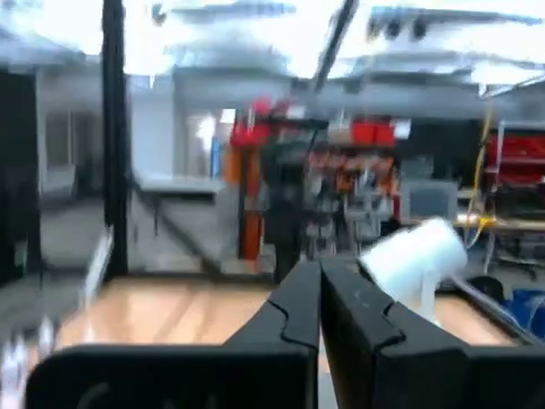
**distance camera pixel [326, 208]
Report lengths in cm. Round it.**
Estimated at 67 centimeters.

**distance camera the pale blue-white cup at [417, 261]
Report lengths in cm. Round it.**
Estimated at 56 centimeters.

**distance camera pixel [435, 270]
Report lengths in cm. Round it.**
Estimated at 55 centimeters.

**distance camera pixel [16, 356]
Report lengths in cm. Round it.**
Estimated at 42 centimeters.

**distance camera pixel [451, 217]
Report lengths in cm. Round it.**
Estimated at 222 centimeters.

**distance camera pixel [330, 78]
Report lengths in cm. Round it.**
Estimated at 439 centimeters.

